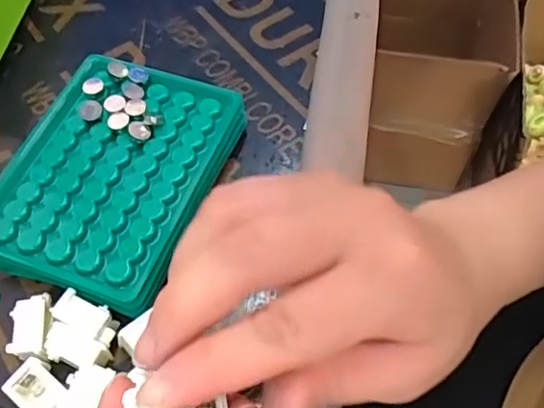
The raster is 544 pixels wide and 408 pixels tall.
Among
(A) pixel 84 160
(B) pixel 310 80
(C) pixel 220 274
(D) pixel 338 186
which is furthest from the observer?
(B) pixel 310 80

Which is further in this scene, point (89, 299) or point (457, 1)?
point (457, 1)

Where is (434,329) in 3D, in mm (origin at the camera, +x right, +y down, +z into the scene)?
(48, 37, 171)

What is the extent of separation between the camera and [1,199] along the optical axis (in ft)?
0.899

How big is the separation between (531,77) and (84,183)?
42.32 inches

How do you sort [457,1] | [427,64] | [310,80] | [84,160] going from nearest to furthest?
1. [84,160]
2. [310,80]
3. [427,64]
4. [457,1]

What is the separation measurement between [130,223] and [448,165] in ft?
2.959

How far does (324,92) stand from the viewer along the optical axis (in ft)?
1.113

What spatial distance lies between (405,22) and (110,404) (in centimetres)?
118.9

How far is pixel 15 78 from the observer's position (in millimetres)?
346

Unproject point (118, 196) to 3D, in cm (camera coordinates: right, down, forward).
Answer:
(-7.5, -0.3, 27.7)

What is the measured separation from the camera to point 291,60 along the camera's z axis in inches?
13.94

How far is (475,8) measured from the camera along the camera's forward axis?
3.858 ft

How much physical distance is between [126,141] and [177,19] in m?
0.120

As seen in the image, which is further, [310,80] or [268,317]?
[310,80]

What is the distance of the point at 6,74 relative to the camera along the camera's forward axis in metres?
0.346

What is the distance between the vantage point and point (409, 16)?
47.44 inches

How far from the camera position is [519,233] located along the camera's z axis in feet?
0.780

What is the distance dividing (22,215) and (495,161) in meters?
0.902

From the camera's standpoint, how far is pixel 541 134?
106.2 cm

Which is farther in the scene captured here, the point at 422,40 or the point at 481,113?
the point at 422,40

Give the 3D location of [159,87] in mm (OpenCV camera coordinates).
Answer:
(-62, -64, 313)

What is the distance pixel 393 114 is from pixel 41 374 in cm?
86.2
